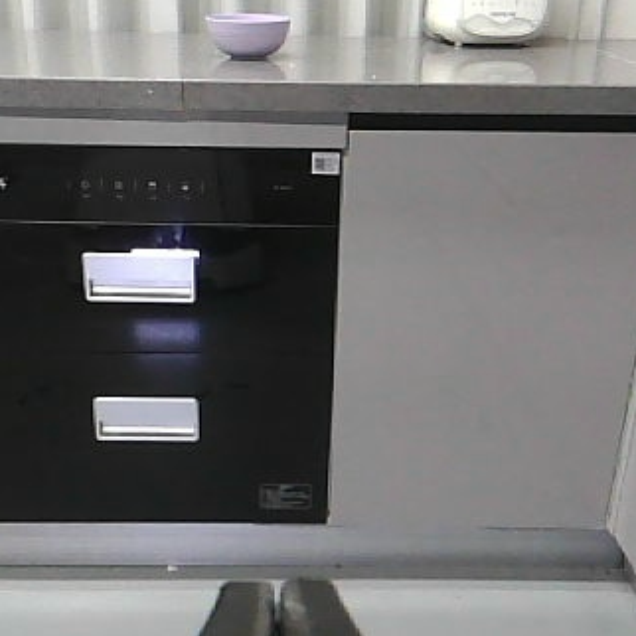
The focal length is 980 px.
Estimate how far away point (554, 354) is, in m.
1.489
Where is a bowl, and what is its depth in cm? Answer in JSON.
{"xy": [243, 34], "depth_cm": 146.7}
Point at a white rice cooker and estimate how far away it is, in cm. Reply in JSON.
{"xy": [475, 2], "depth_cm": 165.5}
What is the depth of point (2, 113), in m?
1.332
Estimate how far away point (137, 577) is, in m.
1.652
